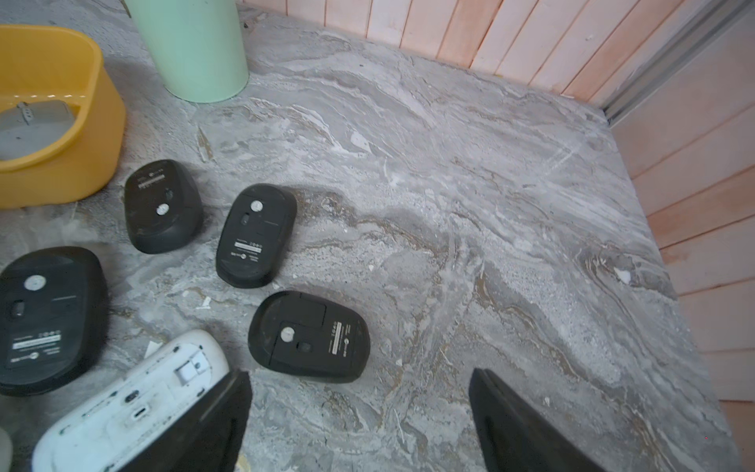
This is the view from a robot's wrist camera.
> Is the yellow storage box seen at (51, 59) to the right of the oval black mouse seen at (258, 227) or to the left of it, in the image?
Left.
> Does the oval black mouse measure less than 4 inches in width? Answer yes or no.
Yes.
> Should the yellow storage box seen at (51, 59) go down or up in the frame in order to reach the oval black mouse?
Down.
